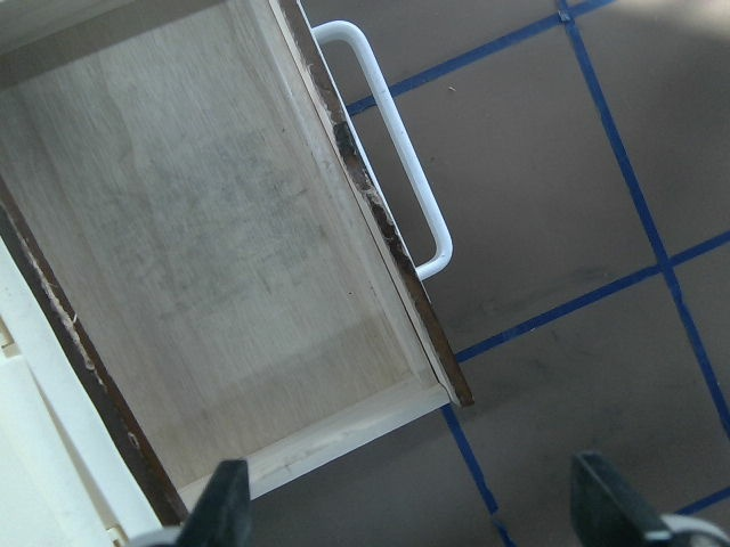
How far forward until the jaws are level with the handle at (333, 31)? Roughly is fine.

17cm

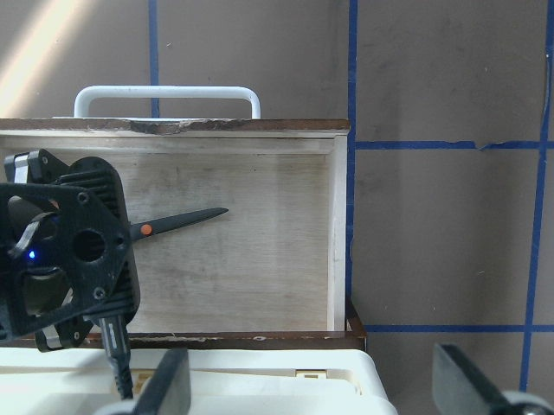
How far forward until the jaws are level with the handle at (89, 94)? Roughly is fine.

20cm

